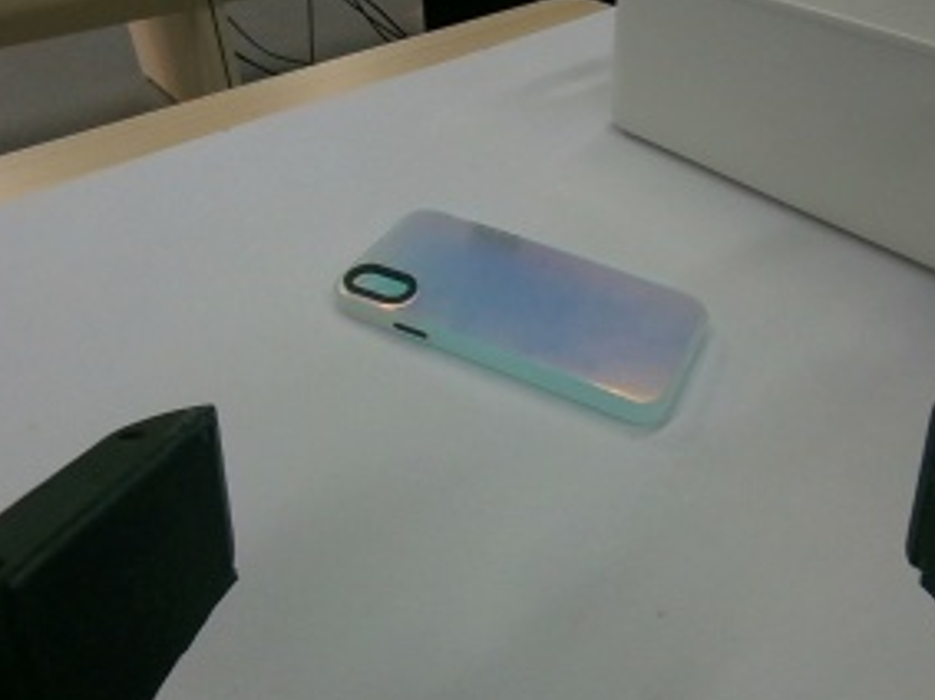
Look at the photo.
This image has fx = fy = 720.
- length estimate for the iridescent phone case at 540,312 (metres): 0.150
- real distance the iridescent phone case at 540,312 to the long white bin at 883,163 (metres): 0.172
